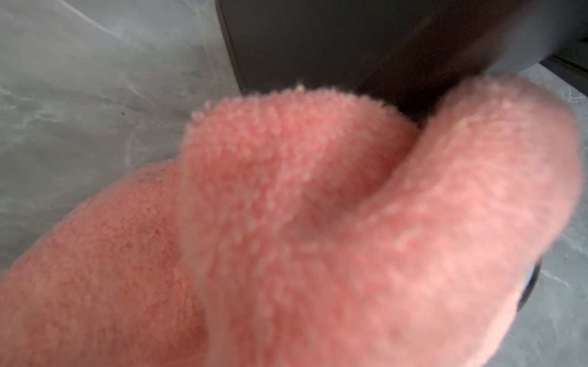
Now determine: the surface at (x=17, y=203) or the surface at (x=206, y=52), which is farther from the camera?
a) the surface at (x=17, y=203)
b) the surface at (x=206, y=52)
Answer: b
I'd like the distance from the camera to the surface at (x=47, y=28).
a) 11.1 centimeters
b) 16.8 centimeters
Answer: a
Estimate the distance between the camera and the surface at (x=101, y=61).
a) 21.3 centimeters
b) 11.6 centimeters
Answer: b
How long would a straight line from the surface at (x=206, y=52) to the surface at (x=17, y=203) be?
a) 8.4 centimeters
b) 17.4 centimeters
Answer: a
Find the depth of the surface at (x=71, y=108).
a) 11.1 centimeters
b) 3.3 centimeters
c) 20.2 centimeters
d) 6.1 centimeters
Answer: a
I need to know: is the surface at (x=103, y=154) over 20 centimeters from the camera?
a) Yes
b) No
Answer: b
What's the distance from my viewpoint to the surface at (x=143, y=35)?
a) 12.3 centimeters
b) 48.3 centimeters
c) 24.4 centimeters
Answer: a
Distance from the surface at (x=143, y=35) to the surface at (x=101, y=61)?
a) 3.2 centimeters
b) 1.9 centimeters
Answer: b
